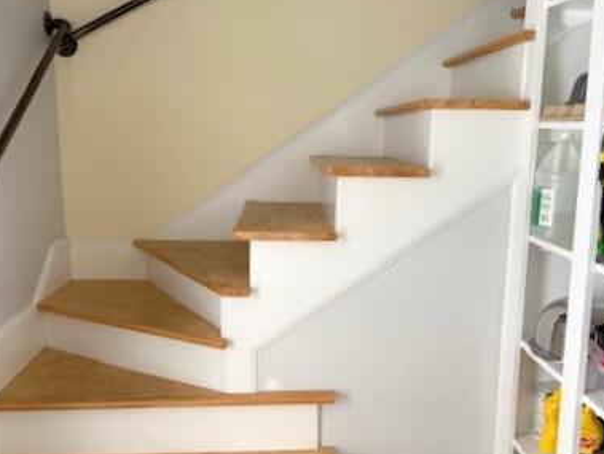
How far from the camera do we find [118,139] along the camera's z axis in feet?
9.16

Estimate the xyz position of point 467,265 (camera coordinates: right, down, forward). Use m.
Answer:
(0.50, 0.12, 2.08)

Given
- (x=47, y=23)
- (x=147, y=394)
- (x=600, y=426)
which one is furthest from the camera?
(x=47, y=23)

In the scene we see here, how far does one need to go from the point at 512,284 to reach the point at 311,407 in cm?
72

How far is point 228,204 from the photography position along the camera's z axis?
2.83 m

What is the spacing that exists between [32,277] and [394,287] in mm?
1275

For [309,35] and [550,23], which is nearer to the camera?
[550,23]

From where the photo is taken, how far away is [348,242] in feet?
6.68

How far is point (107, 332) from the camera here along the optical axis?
7.52 feet

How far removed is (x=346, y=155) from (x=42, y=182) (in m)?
1.16

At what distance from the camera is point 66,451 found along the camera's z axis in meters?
2.01

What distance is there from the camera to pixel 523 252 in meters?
2.05

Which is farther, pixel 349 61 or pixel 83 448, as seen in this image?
pixel 349 61

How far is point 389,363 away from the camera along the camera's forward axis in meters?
2.10

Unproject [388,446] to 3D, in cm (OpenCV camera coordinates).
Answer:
(27, 70, 213)

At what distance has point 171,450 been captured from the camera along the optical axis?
204cm

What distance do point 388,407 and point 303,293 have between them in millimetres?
457

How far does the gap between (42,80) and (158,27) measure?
1.61 feet

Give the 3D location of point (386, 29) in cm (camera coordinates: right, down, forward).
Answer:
(33, -77, 278)

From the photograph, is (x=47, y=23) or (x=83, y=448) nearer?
(x=83, y=448)

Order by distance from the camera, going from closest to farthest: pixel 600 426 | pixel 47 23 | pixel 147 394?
pixel 600 426
pixel 147 394
pixel 47 23

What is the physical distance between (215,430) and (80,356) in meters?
0.64

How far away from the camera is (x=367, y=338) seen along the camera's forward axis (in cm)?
209
